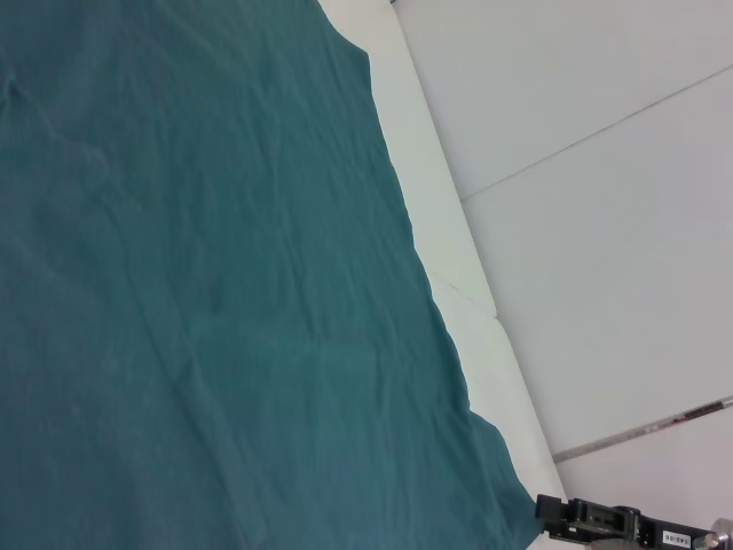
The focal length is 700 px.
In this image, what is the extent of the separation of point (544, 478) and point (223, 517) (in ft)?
1.83

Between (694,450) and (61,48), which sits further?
(694,450)

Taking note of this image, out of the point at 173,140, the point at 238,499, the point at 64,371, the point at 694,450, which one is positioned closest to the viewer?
the point at 64,371

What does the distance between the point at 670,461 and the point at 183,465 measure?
657mm

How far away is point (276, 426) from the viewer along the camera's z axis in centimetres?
35.4

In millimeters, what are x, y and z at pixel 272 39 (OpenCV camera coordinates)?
(-73, -200, 585)

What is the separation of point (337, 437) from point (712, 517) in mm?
538

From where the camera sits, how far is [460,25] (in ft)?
3.52

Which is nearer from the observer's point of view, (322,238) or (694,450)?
(322,238)

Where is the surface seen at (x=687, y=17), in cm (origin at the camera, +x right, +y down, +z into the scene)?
(41.9, -33.4, 89.8)

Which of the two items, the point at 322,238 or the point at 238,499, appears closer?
the point at 238,499

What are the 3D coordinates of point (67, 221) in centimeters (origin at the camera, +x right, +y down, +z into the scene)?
(-11.7, -2.3, 28.1)

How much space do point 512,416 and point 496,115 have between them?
1.499 feet

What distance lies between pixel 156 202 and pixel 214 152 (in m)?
0.08

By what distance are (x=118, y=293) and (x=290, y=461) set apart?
12.3cm

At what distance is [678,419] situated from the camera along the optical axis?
78.5cm

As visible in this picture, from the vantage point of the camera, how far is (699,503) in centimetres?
75.4

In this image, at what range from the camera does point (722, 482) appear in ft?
2.45

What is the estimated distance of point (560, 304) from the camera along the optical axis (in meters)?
0.89

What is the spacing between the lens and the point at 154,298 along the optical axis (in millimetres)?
311

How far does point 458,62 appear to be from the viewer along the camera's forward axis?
106.1 centimetres

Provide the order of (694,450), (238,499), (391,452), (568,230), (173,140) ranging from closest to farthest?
(238,499) < (173,140) < (391,452) < (694,450) < (568,230)

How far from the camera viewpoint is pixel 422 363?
567 millimetres
